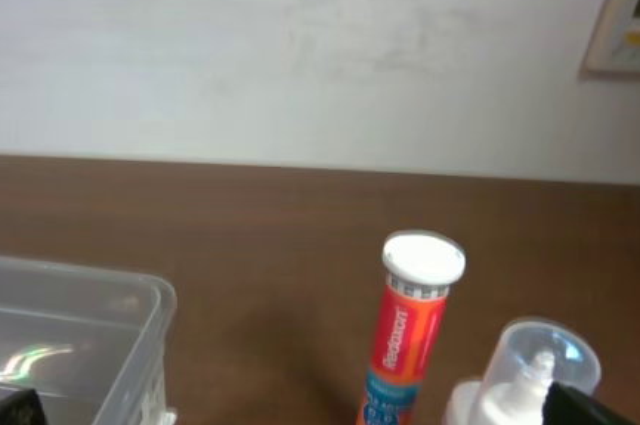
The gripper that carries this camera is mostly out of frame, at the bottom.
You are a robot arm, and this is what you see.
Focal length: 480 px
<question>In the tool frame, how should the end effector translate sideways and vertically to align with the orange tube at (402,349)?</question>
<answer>right: 5.6 centimetres / down: 6.2 centimetres</answer>
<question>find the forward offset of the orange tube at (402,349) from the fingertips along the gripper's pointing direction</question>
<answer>approximately 10.4 centimetres</answer>
